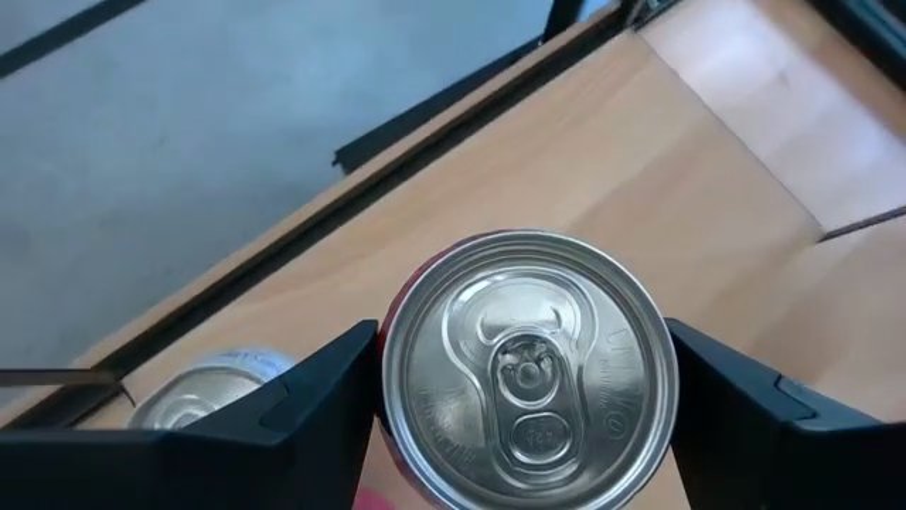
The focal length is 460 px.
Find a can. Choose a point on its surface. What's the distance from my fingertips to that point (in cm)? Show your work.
Where the fingertips would meet: pixel (499, 339), depth ≈ 11.0 cm
Can: pixel (530, 376), depth ≈ 8.6 cm
Ahead = object depth - fingertip depth = 8.6 - 11.0 = -2.4 cm
Right of the fingertips ≈ 0.4 cm
Down from the fingertips ≈ 0.3 cm
Distance = sqrt(ahead^2 + right^2 + down^2) = sqrt((-2.4)^2 + 0.4^2 + 0.3^2) = 2.5 cm
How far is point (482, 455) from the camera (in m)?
0.08
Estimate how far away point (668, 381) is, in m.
0.08
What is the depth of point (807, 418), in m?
0.06
